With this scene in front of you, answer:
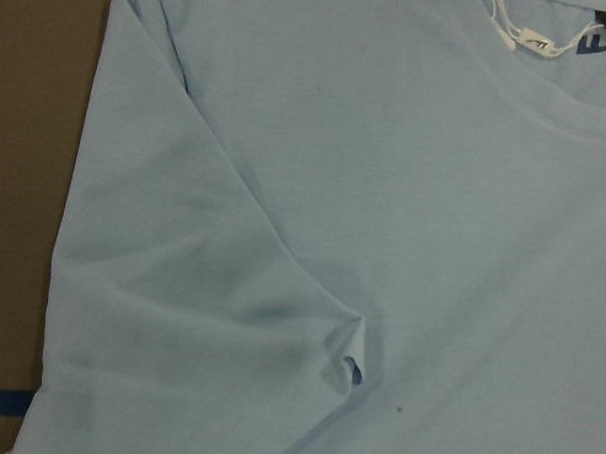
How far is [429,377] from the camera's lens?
0.815ft

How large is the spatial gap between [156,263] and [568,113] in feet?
0.706

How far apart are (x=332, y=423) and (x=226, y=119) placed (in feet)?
0.465

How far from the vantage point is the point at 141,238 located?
0.243 meters

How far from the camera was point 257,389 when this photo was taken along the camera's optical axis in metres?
0.235

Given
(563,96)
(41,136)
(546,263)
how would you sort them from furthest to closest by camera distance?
(563,96) → (546,263) → (41,136)

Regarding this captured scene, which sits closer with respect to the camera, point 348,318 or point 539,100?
point 348,318

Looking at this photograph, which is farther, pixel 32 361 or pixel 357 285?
pixel 357 285

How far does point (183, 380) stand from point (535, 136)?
20.3 cm

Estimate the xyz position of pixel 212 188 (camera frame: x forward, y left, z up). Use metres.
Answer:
(0.253, 0.040, 0.017)

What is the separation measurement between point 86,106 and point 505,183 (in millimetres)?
196

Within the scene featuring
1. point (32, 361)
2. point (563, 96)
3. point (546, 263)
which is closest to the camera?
point (32, 361)

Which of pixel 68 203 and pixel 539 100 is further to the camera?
pixel 539 100

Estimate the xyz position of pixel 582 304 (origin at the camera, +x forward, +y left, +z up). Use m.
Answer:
(0.268, -0.133, -0.037)

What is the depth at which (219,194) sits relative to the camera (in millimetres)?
253

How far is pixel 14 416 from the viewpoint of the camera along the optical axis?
0.220 meters

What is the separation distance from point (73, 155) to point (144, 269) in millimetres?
58

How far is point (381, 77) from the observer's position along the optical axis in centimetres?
27.8

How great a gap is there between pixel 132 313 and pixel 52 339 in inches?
1.26

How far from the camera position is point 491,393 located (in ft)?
0.819

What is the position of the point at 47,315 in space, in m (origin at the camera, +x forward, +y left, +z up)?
(0.230, 0.103, -0.036)

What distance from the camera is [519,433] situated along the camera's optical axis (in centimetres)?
24.6

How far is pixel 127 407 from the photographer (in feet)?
0.741
